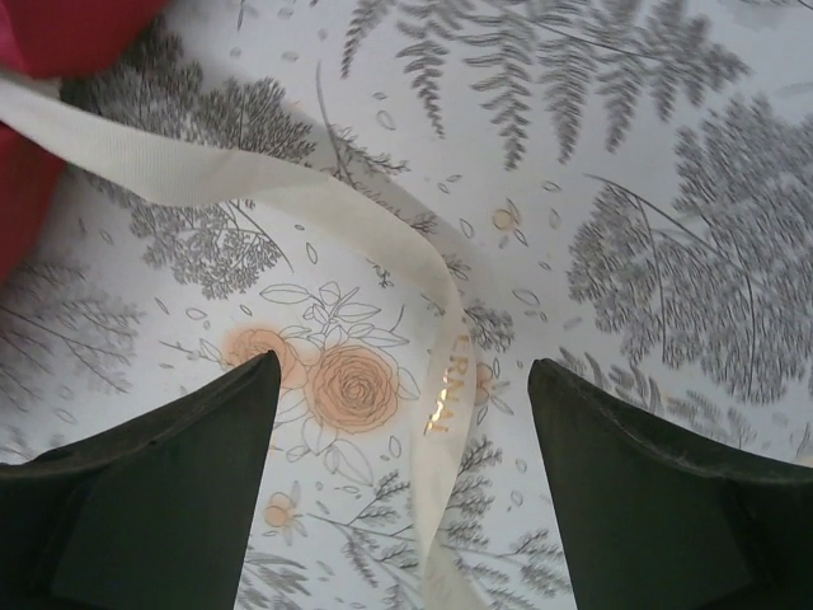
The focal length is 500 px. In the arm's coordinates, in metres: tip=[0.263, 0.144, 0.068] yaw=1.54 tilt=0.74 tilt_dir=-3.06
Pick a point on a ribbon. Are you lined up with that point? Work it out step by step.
Ribbon: at (254, 178)
Spot straight below the gripper: (418, 331)
Error right in the image ~ -0.055 m
Error up in the image ~ 0.057 m
Image right, in the arm's axes = (cos(yaw), sin(yaw)) = (cos(1.54), sin(1.54)) = (0.031, 1.000)
Image up, in the arm's axes = (-sin(yaw), cos(yaw)) = (-1.000, 0.031)
Move = error right * image right + error up * image up = -0.055 * (0.031, 1.000) + 0.057 * (-1.000, 0.031) = (-0.059, -0.053) m
Goal = tip + move = (0.263, 0.144) + (-0.059, -0.053) = (0.204, 0.091) m
Length of the move = sqrt((-0.059)**2 + (-0.053)**2) = 0.079 m
Lined up (within 0.02 m)? 0.079 >= 0.02, so no
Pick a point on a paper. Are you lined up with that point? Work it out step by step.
Paper: at (51, 38)
Spot straight below the gripper: (418, 331)
Error right in the image ~ -0.109 m
Error up in the image ~ 0.097 m
Image right, in the arm's axes = (cos(yaw), sin(yaw)) = (cos(1.54), sin(1.54)) = (0.031, 1.000)
Image up, in the arm's axes = (-sin(yaw), cos(yaw)) = (-1.000, 0.031)
Move = error right * image right + error up * image up = -0.109 * (0.031, 1.000) + 0.097 * (-1.000, 0.031) = (-0.100, -0.106) m
Goal = tip + move = (0.263, 0.144) + (-0.100, -0.106) = (0.163, 0.038) m
Length of the move = sqrt((-0.100)**2 + (-0.106)**2) = 0.146 m
Lined up (within 0.02 m)? 0.146 >= 0.02, so no
